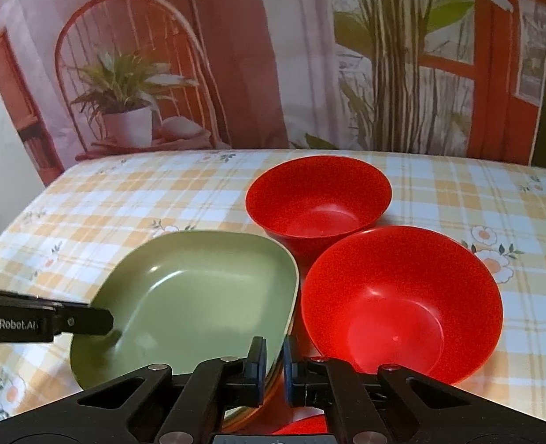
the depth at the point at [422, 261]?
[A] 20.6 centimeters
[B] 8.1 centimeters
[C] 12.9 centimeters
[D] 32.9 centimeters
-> A
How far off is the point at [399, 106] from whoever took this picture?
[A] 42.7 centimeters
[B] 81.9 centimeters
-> A
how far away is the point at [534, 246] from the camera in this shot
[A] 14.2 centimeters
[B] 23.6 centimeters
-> B
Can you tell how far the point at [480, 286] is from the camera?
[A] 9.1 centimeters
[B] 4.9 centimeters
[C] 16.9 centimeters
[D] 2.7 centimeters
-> C
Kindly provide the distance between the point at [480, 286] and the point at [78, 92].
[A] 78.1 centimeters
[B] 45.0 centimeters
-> A
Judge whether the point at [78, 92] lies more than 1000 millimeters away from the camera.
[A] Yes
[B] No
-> B
